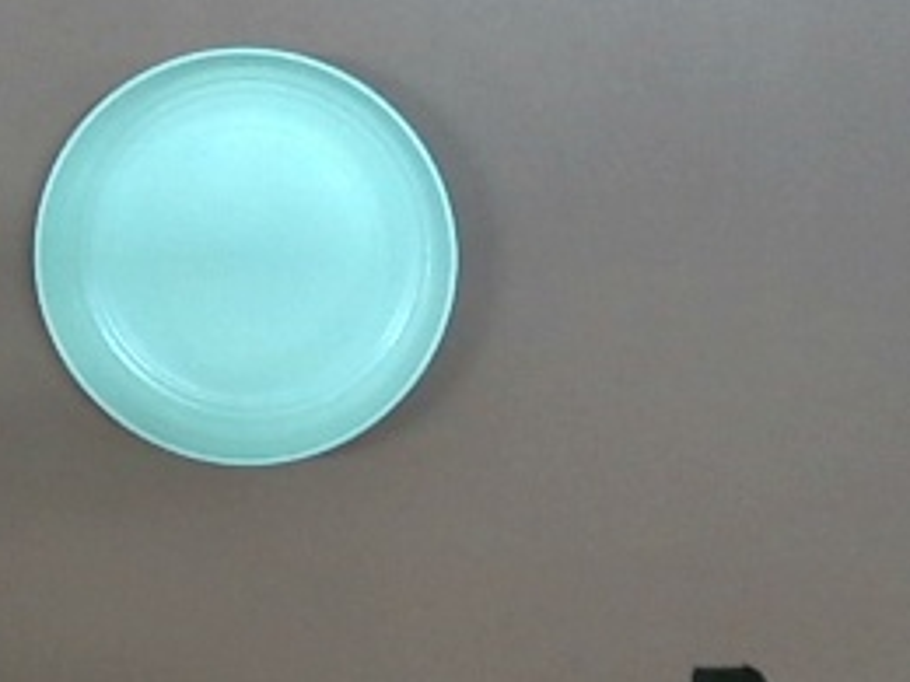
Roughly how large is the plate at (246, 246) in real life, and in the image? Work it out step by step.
Physical size ≈ 19.7 cm
Edge pixels: (36, 257), (456, 257)
Apparent size = 456 − 36 = 420 px
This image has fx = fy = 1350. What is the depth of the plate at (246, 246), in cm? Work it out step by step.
Depth = focal length × physical size ÷ apparent size = 1350 × 19.7 ÷ 420 = 63.3 cm
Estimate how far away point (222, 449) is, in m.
0.648
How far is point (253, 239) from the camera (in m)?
0.645
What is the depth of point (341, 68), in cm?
64.7
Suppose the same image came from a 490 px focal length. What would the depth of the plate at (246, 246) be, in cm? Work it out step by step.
Depth = focal length × physical size ÷ apparent size = 490 × 19.7 ÷ 420 = 23.0 cm
